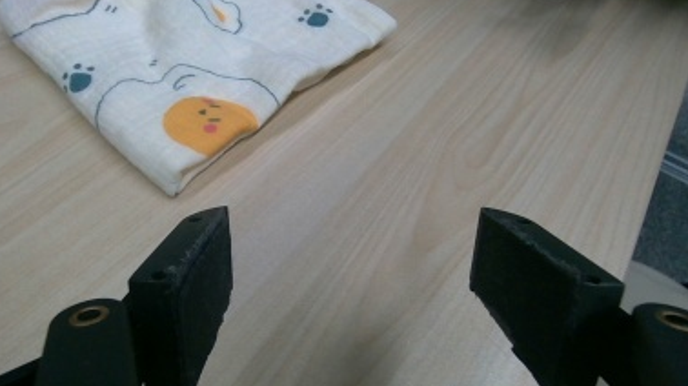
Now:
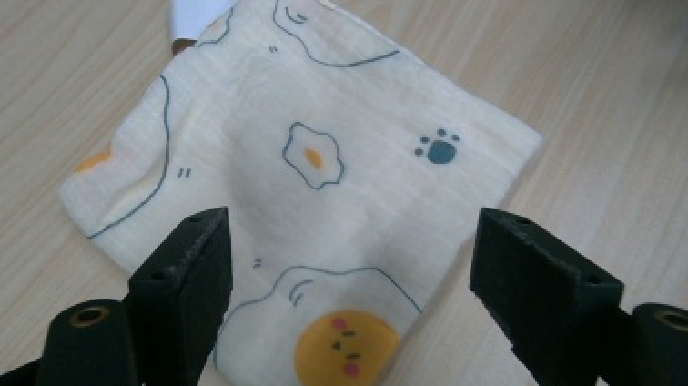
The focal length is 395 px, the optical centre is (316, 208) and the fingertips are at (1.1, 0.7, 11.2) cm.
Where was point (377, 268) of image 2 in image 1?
[252, 79]
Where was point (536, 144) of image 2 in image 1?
[390, 24]
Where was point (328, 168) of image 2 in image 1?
[230, 24]
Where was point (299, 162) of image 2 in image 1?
[206, 12]
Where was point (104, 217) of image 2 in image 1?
[32, 19]
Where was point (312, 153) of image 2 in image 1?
[219, 13]
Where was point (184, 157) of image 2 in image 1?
out of view
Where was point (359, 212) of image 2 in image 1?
[246, 48]
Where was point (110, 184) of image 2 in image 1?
out of view
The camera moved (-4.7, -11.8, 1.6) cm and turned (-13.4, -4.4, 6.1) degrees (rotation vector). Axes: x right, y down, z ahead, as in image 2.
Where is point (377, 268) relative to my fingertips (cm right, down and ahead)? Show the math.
Match in image 1: (252, 79)
Lens distortion: small
Corrected for the turn = (252, 79) rotated by (13.4, 4.4, -6.1) degrees = (258, -24)
Disparity in y = -24 − 268 = -292 px
Pixels from centre = -24 − 208 = -232 px
Depth = (focal length × move down − pixels from centre × move ahead) / disparity = (395 × (-11.8) − (-232) × 1.6) / (-292) = (-4661 − (-371.2)) / (-292) = -4289.8 / (-292) = 14.7 cm
Right of the camera = (x − centre x) × depth / focal length = (377 − 316) × 14.7 / 395 = 2.3 cm
Down from the camera = (y − centre y) × depth / focal length = (268 − 208) × 14.7 / 395 = 2.2 cm
From the fingertips = (right, down, depth) − fingertips = (2.3, 2.2, 14.7) − (1.1, 0.7, 11.2) = (1.2, 1.5, 3.5) cm
Between the fingers? no
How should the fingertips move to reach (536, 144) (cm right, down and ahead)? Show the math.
Match in image 1: (390, 24)
Lens distortion: small
Corrected for the turn = (390, 24) rotated by (13.4, 4.4, -6.1) degrees = (407, -120)
Disparity in y = -120 − 144 = -264 px
Pixels from centre = -120 − 208 = -328 px
Depth = (focal length × move down − pixels from centre × move ahead) / disparity = (395 × (-11.8) − (-328) × 1.6) / (-264) = (-4661 − (-524.8)) / (-264) = -4136.2 / (-264) = 15.7 cm
Right of the camera = (x − centre x) × depth / focal length = (536 − 316) × 15.7 / 395 = 8.7 cm
Down from the camera = (y − centre y) × depth / focal length = (144 − 208) × 15.7 / 395 = -2.5 cm
From the fingertips = (right, down, depth) − fingertips = (8.7, -2.5, 15.7) − (1.1, 0.7, 11.2) = (7.6, -3.2, 4.5) cm
Between the fingers? no
